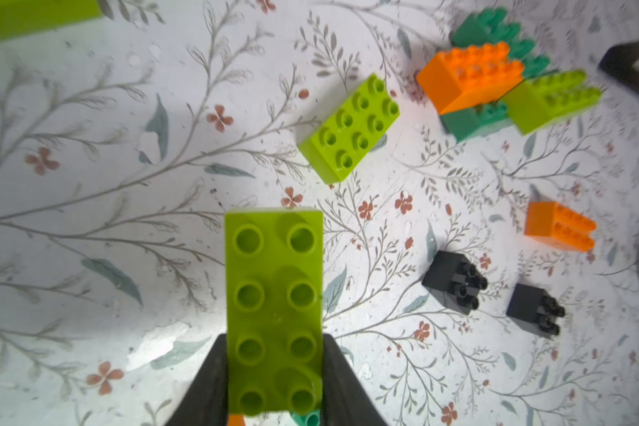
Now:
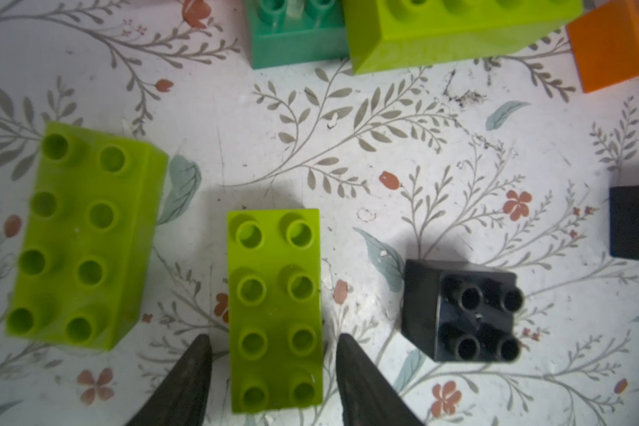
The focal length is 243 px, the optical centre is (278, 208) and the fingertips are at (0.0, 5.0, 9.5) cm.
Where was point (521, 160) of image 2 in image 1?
[493, 243]
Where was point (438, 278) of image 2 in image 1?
[459, 260]
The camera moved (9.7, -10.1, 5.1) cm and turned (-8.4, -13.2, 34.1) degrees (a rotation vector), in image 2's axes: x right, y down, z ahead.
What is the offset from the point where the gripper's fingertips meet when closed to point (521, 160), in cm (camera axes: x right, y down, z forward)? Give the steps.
In image 1: (493, 243)
Lens distortion: small
With the camera's turn undone = (493, 243) rotated by (8.4, 13.2, -34.1) degrees = (592, 26)
Disparity in y = 26 − 160 = -134 px
Pixels from centre = 26 − 208 = -182 px
Depth = (focal length × move down − pixels from centre × move ahead) ÷ disparity = (243 × (-10.1) − (-182) × 5.1) ÷ (-134) = (-2454.3 − (-928.2)) ÷ (-134) = -1526.1 ÷ (-134) = 11.4 cm
Right of the camera ≈ 11.5 cm
Down from the camera ≈ -2.1 cm
From the fingertips = (right, down, depth) − fingertips = (11.5, -2.1, 11.4) − (0.0, 5.0, 9.5) = (11.5, -7.1, 1.9) cm
Between the fingers? no
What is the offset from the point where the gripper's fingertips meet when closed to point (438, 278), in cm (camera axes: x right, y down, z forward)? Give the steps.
In image 1: (459, 260)
Lens distortion: small
With the camera's turn undone = (459, 260) rotated by (8.4, 13.2, -34.1) degrees = (553, 76)
Disparity in y = 76 − 278 = -202 px
Pixels from centre = 76 − 208 = -132 px
Depth = (focal length × move down − pixels from centre × move ahead) ÷ disparity = (243 × (-10.1) − (-132) × 5.1) ÷ (-202) = (-2454.3 − (-673.2)) ÷ (-202) = -1781.1 ÷ (-202) = 8.8 cm
Right of the camera = (x − centre x) × depth ÷ focal length = (438 − 278) × 8.8 ÷ 243 = 5.8 cm
Down from the camera = (y − centre y) × depth ÷ focal length = (278 − 208) × 8.8 ÷ 243 = 2.5 cm
From the fingertips = (right, down, depth) − fingertips = (5.8, 2.5, 8.8) − (0.0, 5.0, 9.5) = (5.8, -2.5, -0.7) cm
Between the fingers? no
